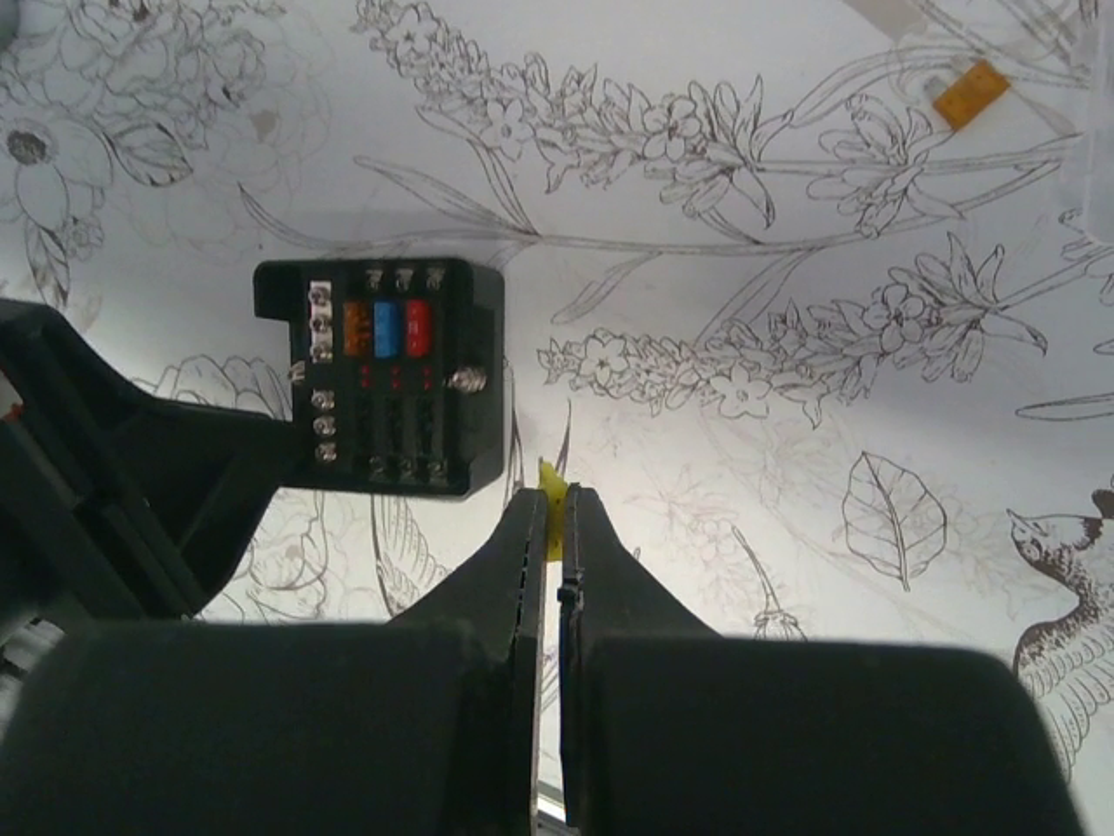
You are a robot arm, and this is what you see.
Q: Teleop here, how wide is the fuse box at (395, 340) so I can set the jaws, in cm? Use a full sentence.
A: The width across the fuse box at (395, 340) works out to 8.0 cm.
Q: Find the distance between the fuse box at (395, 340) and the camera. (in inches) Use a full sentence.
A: From where the picture was taken, the fuse box at (395, 340) is about 9.6 in away.
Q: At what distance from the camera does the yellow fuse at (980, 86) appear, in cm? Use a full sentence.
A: Looking through the camera, the yellow fuse at (980, 86) is about 21.3 cm away.
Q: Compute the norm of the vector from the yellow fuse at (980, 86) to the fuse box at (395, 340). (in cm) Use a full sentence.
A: The distance separating the yellow fuse at (980, 86) and the fuse box at (395, 340) is roughly 20.9 cm.
